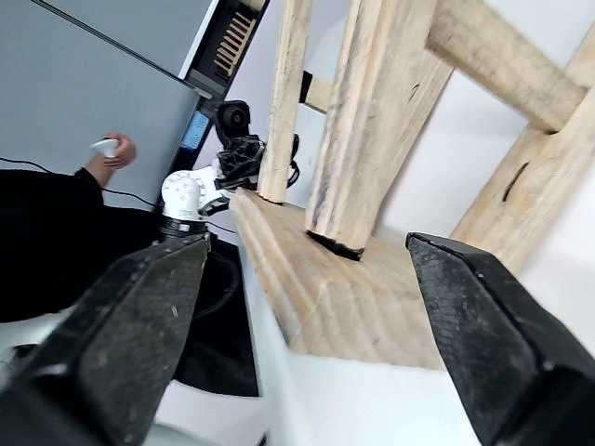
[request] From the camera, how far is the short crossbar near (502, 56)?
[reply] I'd say 14.0 cm.
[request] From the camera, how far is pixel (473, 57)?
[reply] I'd say 13.4 cm.
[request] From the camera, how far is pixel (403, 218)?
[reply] I'd say 27.3 cm.
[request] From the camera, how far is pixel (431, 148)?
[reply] I'd say 27.9 cm.
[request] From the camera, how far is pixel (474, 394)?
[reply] I'd say 6.4 cm.
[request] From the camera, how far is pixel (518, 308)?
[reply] I'd say 5.6 cm.
